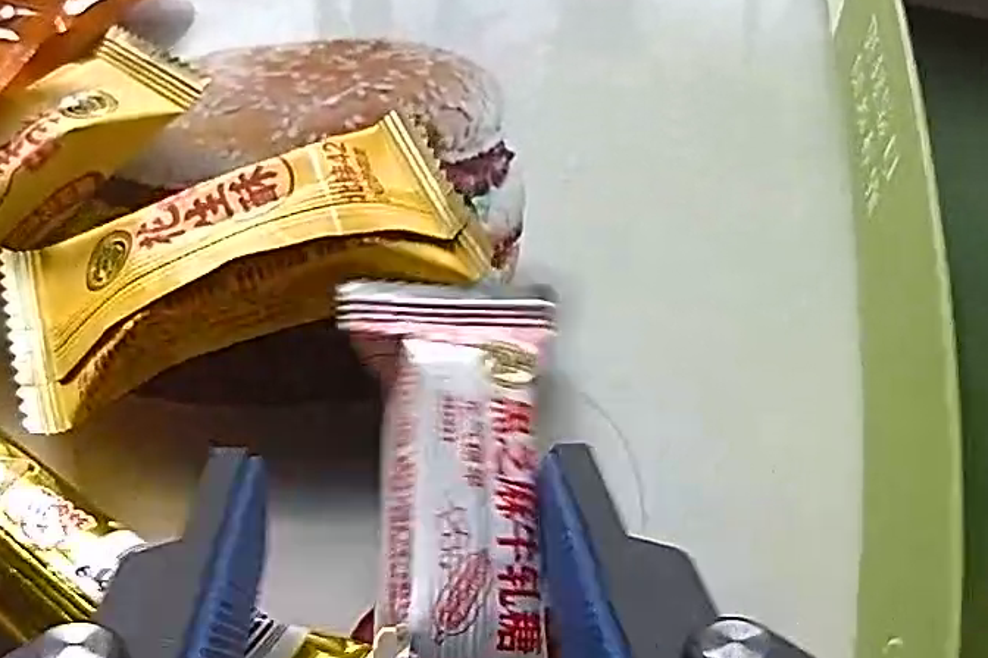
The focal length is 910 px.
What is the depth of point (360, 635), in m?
0.123
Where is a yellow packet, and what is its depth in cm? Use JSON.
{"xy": [246, 254], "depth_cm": 13.7}
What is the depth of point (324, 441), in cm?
14.3
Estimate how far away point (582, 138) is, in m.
0.169
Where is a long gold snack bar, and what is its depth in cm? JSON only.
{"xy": [9, 533], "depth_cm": 11.5}
